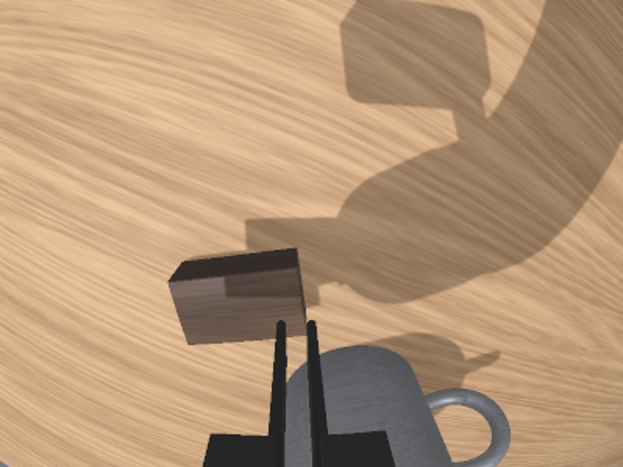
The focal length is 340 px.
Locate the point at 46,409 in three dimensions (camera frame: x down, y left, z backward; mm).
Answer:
(146, 214, -188)

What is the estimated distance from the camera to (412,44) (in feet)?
0.416

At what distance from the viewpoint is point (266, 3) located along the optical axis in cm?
11.8

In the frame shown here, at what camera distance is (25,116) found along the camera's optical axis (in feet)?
0.403

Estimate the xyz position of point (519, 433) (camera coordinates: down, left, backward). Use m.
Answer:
(0.173, -0.182, -0.219)

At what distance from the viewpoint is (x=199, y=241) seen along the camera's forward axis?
0.150 metres

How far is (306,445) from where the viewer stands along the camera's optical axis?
12.2 centimetres

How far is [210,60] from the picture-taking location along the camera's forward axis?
125 mm

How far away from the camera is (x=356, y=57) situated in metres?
0.128

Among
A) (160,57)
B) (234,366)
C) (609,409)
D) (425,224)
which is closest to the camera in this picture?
(160,57)

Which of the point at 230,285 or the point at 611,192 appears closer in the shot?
the point at 230,285

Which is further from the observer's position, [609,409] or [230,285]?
[609,409]

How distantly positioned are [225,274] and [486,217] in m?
0.127

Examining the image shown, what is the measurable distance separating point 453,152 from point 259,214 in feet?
0.305

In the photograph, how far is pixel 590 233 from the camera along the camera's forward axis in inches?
6.36

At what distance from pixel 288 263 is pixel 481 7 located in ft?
0.494

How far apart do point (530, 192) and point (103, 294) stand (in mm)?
233
